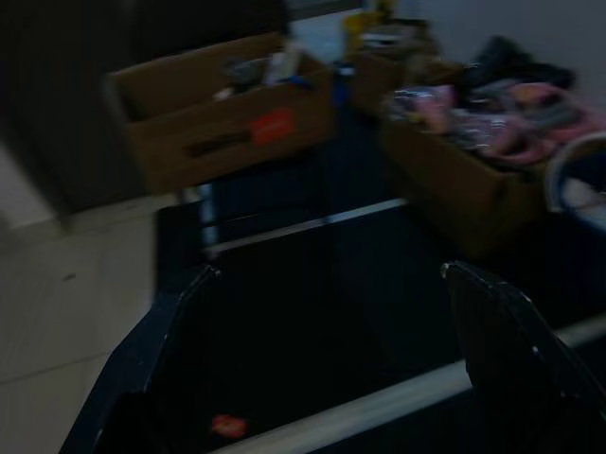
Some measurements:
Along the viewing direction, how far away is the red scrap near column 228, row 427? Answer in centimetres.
89.5 cm
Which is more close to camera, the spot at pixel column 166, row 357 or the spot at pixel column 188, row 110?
the spot at pixel column 166, row 357
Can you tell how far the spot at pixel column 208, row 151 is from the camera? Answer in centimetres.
86.9 cm
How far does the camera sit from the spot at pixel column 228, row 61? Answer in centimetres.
97.3 cm
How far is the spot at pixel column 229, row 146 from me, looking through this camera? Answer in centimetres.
88.2 cm
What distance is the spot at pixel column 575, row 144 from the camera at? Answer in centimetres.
93.9 cm
